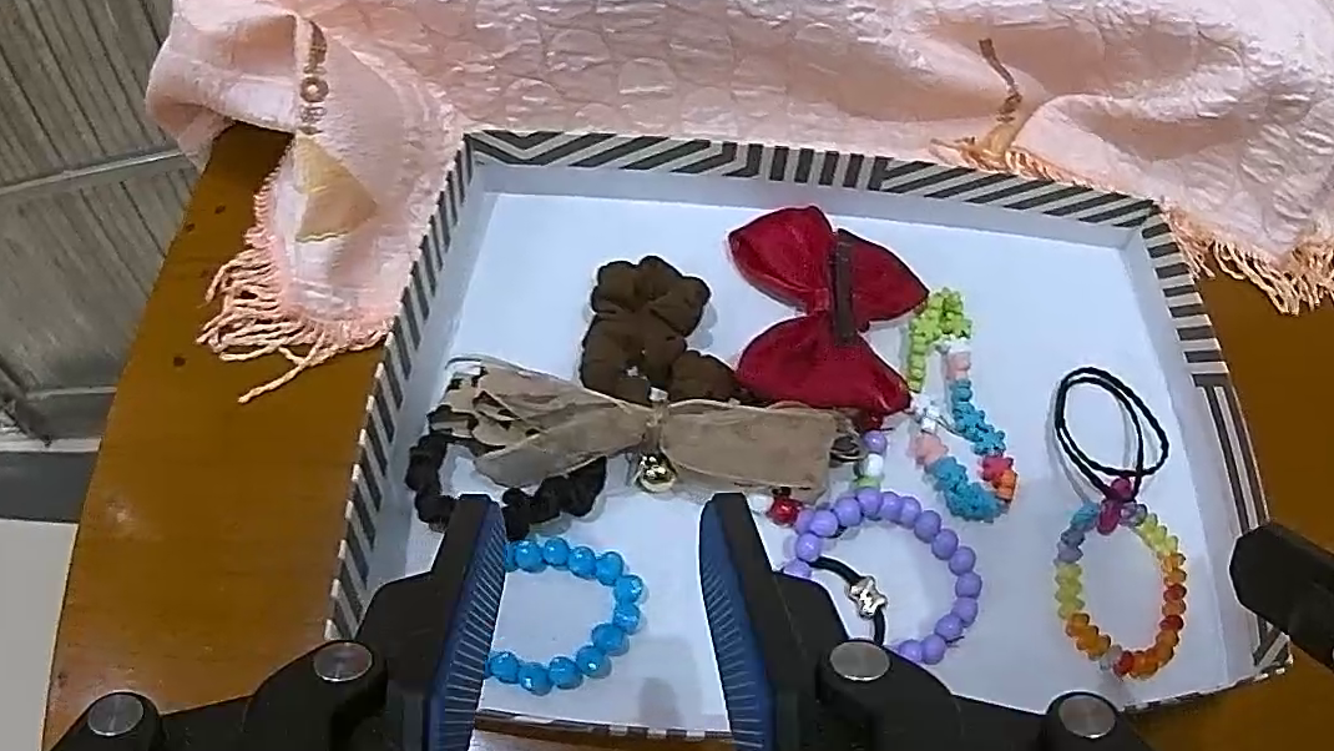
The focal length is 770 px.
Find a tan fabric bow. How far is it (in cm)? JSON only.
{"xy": [539, 426], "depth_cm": 23.6}
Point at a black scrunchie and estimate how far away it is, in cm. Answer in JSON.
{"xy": [574, 493], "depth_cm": 24.9}
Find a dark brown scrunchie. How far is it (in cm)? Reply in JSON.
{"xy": [650, 307], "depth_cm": 28.2}
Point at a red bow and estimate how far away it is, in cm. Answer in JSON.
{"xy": [843, 278], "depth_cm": 28.5}
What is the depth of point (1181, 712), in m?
0.197
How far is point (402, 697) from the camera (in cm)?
7.4
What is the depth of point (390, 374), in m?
0.254
